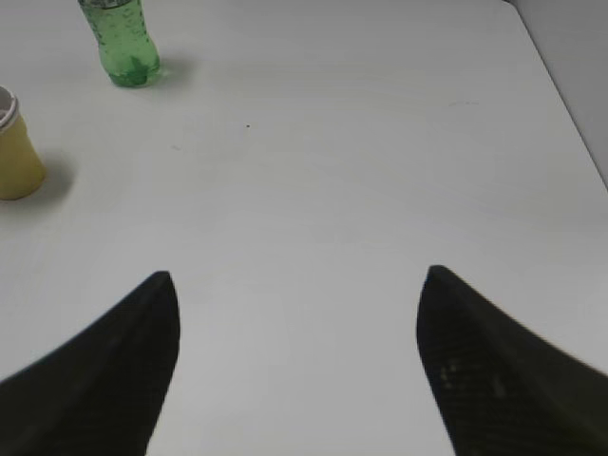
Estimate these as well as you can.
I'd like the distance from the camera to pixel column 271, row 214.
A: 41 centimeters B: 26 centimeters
A
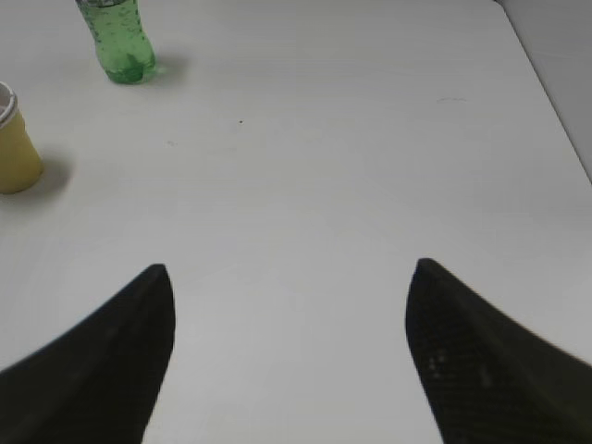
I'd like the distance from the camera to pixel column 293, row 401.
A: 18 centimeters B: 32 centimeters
B
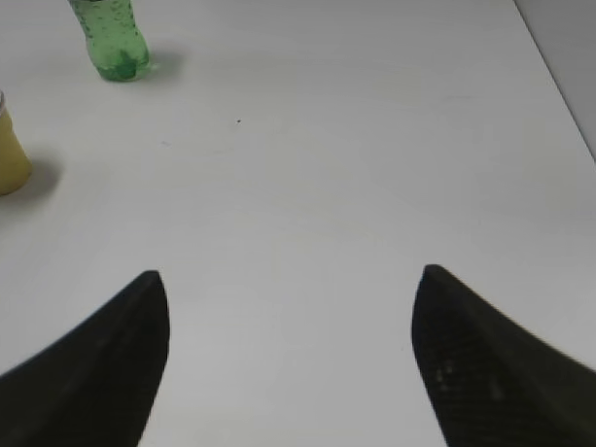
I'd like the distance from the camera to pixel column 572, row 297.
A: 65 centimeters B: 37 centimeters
B
